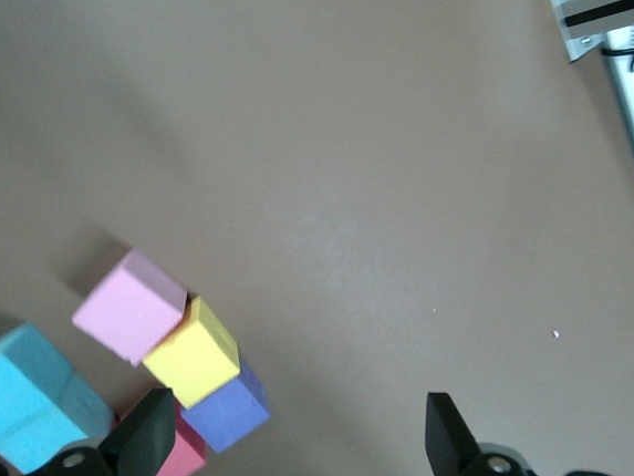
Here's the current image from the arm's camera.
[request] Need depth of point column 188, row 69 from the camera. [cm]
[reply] 36.8 centimeters
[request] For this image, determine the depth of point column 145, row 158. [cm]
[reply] 37.7 centimeters
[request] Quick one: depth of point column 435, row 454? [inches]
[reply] 5.2 inches
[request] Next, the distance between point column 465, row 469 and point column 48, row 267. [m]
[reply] 0.388 meters
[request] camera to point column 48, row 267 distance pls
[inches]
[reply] 14.9 inches
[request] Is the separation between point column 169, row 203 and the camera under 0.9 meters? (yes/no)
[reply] yes
